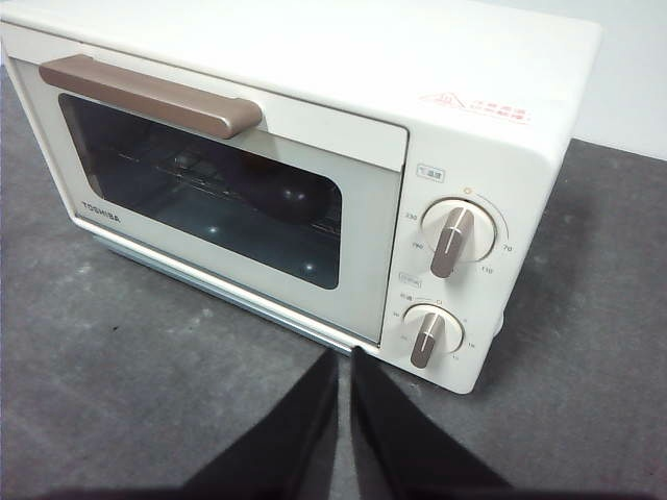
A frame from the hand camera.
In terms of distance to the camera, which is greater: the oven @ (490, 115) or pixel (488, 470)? The oven @ (490, 115).
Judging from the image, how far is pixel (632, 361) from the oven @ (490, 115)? Approx. 26.1cm.
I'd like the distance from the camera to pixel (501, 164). Approx. 19.8cm.
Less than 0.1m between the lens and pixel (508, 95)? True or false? False.
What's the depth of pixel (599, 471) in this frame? Approx. 29.5cm.
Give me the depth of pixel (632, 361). Approx. 35.9cm.
